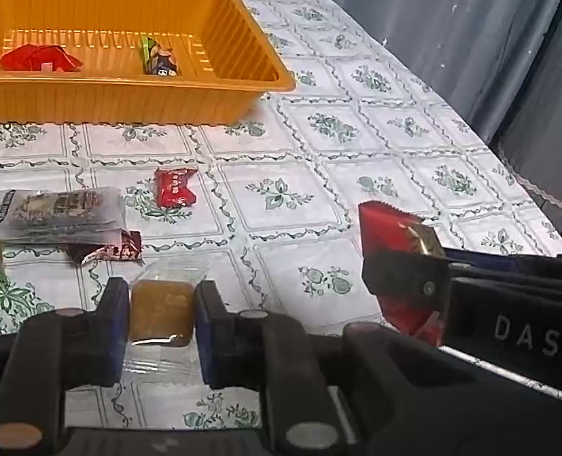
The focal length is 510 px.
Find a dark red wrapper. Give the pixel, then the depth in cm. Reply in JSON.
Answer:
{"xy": [113, 248], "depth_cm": 29.6}

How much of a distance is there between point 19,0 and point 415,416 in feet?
1.72

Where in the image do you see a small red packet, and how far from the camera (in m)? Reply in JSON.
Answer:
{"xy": [176, 187], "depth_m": 0.352}

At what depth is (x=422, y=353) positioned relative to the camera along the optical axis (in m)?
0.09

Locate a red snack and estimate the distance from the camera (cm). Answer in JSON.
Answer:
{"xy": [40, 58], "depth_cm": 39.4}

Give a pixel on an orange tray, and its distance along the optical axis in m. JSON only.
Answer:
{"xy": [110, 109], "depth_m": 0.381}

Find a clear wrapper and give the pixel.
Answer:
(162, 309)

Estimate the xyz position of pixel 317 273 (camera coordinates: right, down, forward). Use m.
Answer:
(0.026, 0.032, 0.356)

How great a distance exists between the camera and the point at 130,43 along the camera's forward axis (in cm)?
49.2

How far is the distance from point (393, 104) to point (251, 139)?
0.21 metres

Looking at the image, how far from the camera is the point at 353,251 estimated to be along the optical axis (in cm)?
38.2

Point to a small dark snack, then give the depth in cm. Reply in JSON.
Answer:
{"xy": [159, 58], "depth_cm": 44.1}

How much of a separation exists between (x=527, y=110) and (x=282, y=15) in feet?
3.37

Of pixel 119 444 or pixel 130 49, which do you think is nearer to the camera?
pixel 119 444

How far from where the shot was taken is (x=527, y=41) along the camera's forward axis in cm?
130.2

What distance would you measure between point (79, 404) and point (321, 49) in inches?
20.35

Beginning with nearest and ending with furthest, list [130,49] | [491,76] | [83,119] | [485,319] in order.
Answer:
[485,319] → [83,119] → [130,49] → [491,76]

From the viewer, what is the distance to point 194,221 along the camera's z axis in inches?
14.00

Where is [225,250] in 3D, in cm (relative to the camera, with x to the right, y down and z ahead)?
(-3.7, 1.5, 34.6)

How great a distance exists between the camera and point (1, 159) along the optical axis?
33.4cm

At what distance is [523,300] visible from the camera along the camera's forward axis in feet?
0.38

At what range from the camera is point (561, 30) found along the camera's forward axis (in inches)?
47.27
